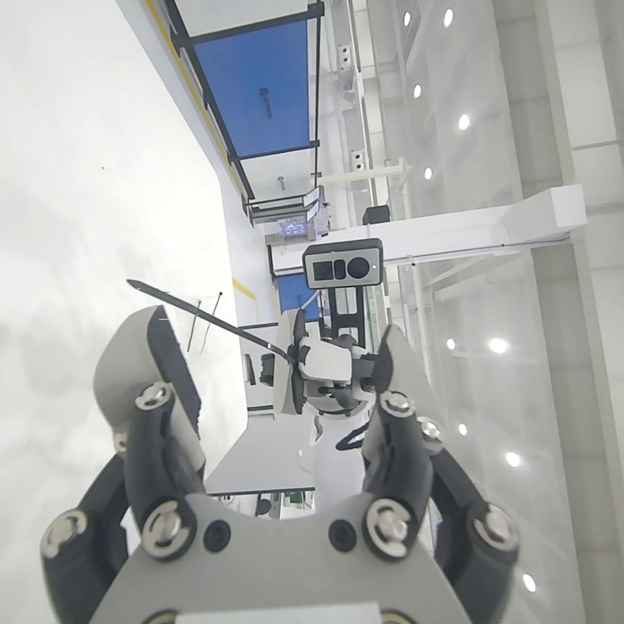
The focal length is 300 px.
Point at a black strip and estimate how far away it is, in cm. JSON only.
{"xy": [315, 8], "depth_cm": 171.3}
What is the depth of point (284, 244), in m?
3.887
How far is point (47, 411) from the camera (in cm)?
19.4
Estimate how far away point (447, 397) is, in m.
4.364
